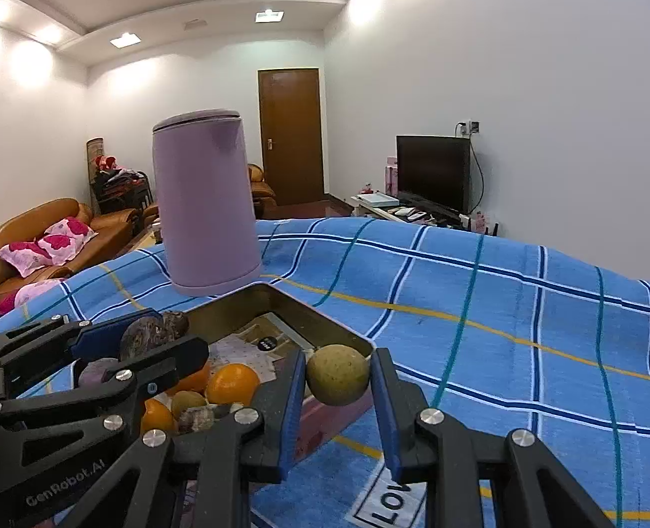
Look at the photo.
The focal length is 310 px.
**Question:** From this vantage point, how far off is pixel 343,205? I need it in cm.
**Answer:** around 392.0 cm

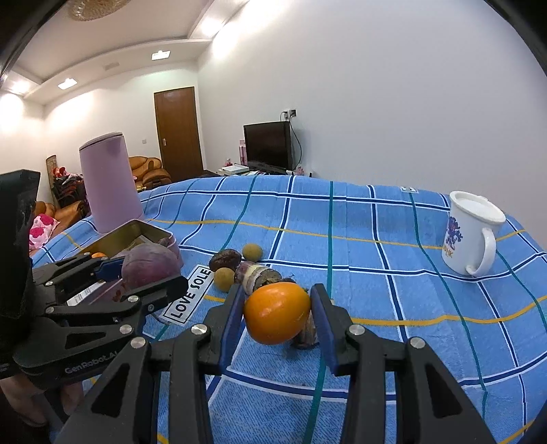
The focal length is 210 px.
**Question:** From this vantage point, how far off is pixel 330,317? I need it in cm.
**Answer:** around 8.6 cm

